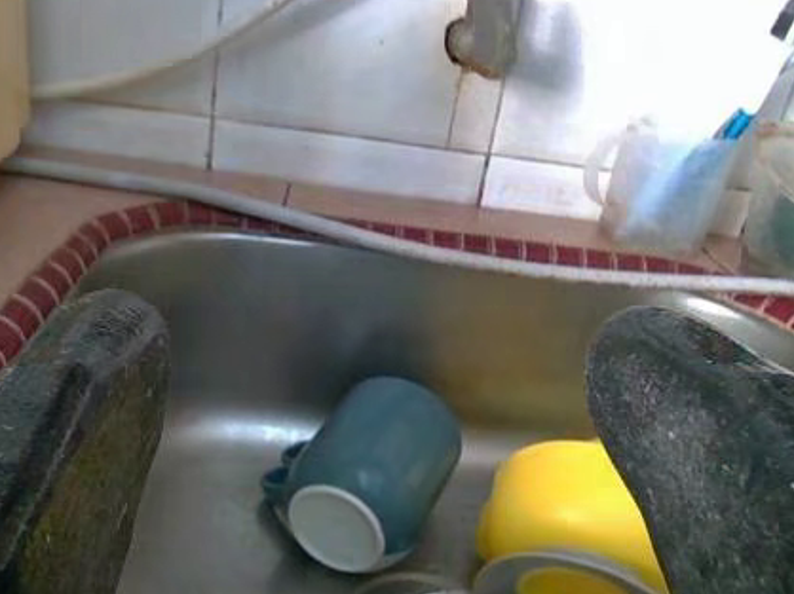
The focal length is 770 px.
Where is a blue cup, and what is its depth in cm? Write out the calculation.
Location: (354, 492)
Edges: (300, 545), (447, 410)
Size in the image = √((447 − 300)² + (545 − 410)²) = 200 px
Real size ≈ 11.0 cm
Distance = focal length × real size ÷ size in the image = 770 × 11.0 ÷ 200 = 42.4 cm
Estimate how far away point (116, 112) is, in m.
0.51
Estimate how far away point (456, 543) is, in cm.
43.2
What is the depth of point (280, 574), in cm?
41.7
